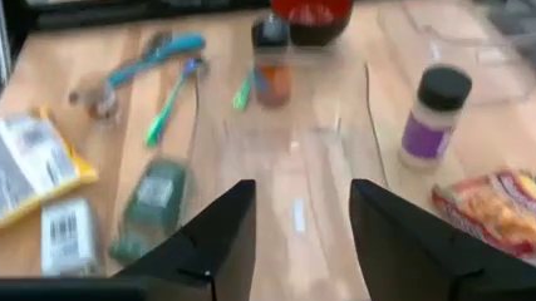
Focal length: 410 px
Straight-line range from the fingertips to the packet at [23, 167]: 40.6 centimetres.
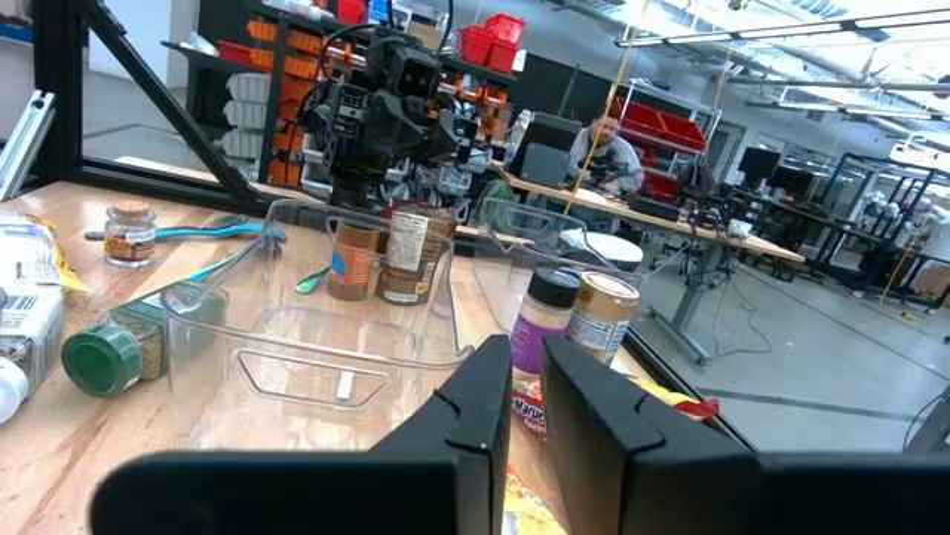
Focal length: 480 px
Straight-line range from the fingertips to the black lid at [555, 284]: 31.7 centimetres.
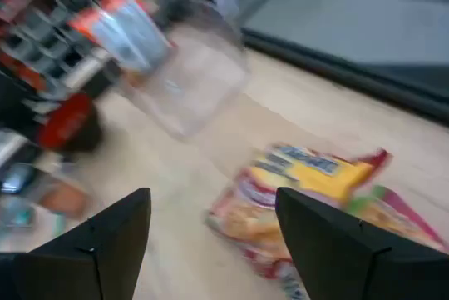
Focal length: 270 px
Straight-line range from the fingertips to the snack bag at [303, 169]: 12.0 centimetres.
